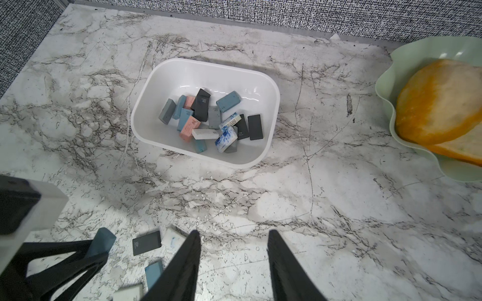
how much do we shift the wrist sideways to center the fingers on the white storage box @ (208, 64)
No need to be exact. Answer: 5 cm to the left
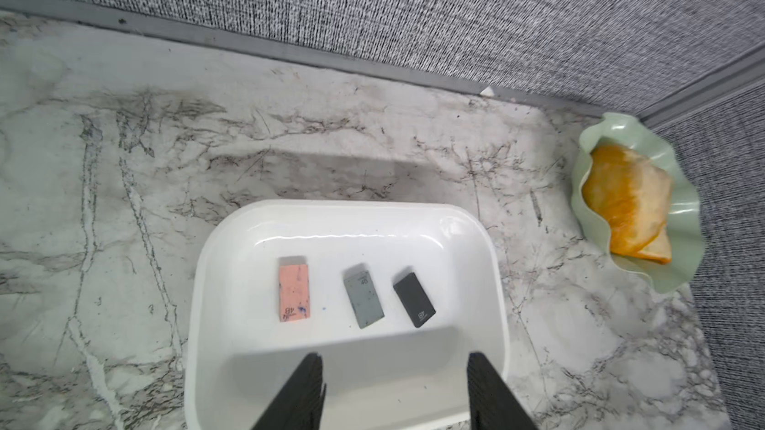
how much do we shift the wrist sideways to center the fingers on the storage box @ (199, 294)
No need to be exact. Answer: 12 cm to the left
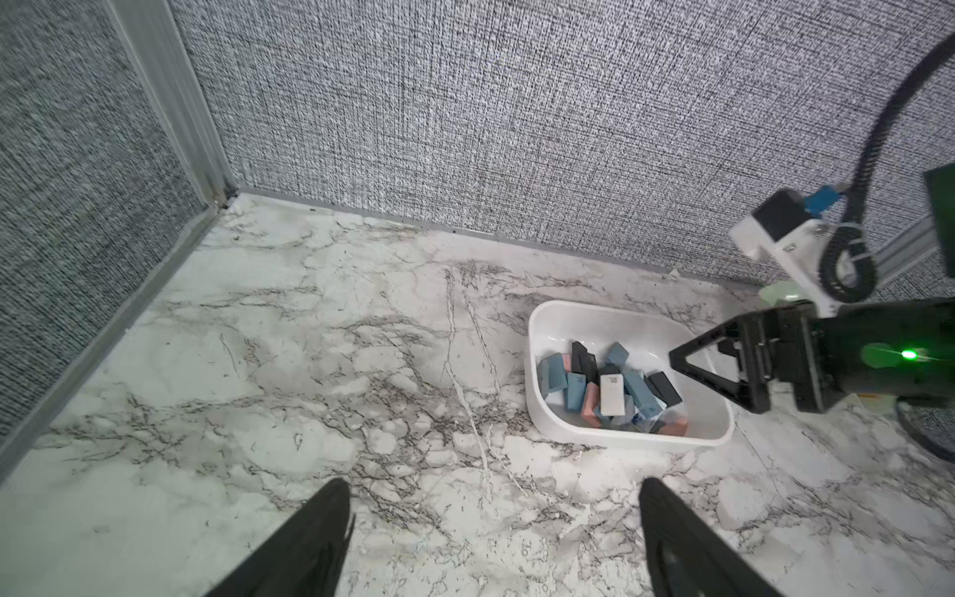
how much do we shift the wrist sideways to center the fingers on the box @ (542, 320)
No need to be exact. Answer: 7 cm to the right
